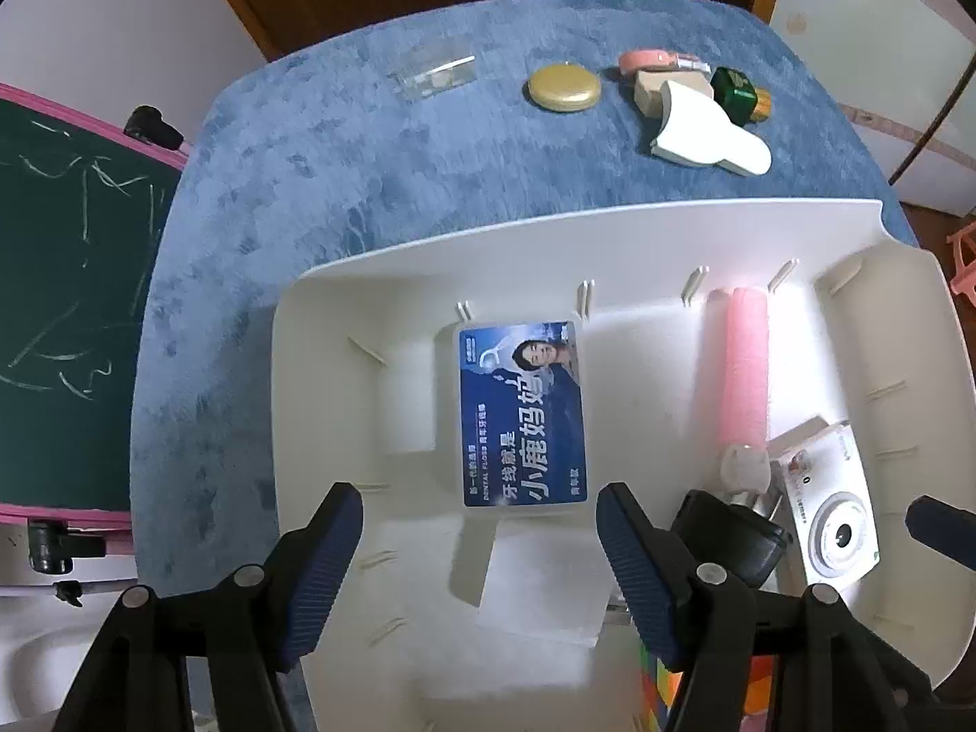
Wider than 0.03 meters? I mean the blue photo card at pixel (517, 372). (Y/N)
Y
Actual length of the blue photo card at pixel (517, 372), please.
Around 7.4 centimeters long.
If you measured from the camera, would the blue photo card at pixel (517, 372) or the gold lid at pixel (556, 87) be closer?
The blue photo card, by the look of it.
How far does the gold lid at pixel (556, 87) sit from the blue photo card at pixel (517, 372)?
21.0 centimeters or so.
